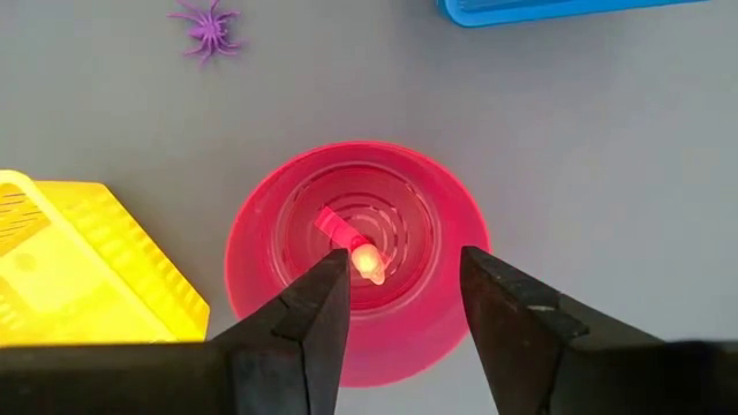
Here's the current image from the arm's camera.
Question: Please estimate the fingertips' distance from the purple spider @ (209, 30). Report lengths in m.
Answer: Approx. 0.148 metres.

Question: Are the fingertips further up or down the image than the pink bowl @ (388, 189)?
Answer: Down.

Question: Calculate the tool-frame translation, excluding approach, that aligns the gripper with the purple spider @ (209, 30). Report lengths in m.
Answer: Left by 0.085 metres / up by 0.071 metres.

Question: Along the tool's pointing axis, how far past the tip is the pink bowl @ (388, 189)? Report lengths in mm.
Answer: Approx. 95 millimetres.

